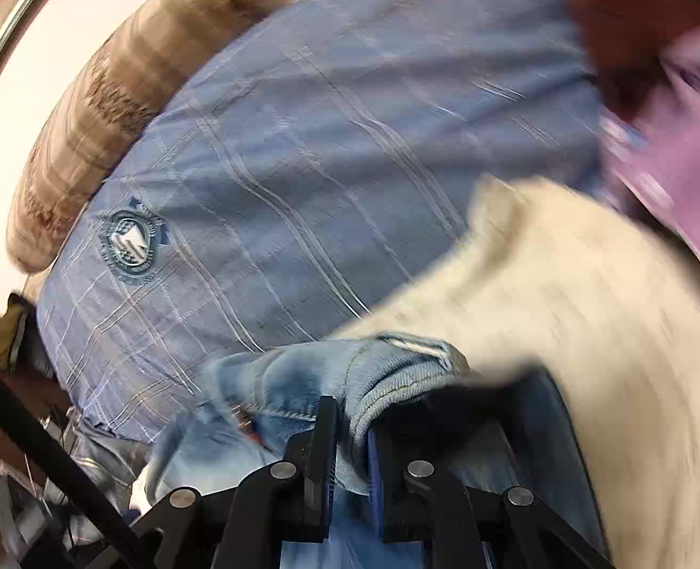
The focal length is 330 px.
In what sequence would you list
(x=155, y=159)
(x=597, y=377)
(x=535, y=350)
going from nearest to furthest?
(x=597, y=377) < (x=535, y=350) < (x=155, y=159)

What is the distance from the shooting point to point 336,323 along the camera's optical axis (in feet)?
1.404

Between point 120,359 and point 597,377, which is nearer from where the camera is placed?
point 597,377

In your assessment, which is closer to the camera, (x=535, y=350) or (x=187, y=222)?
(x=535, y=350)

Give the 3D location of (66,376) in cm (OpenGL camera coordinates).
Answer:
(-65.7, -19.0, -53.1)

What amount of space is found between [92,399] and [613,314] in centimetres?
86.6

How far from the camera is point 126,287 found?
45.6cm

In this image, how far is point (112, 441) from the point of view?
1.695 ft

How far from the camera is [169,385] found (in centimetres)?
48.9

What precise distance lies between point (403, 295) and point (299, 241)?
14.2 centimetres

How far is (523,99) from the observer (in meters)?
0.311

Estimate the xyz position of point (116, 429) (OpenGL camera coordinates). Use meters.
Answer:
(-0.506, -0.296, -0.531)

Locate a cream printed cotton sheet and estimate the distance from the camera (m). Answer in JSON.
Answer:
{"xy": [582, 301], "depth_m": 0.222}

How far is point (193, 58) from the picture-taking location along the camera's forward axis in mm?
361

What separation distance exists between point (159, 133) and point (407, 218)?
0.367 m

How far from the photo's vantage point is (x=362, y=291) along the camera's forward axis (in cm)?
41.2

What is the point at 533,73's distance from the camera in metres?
0.304

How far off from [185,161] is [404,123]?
274mm
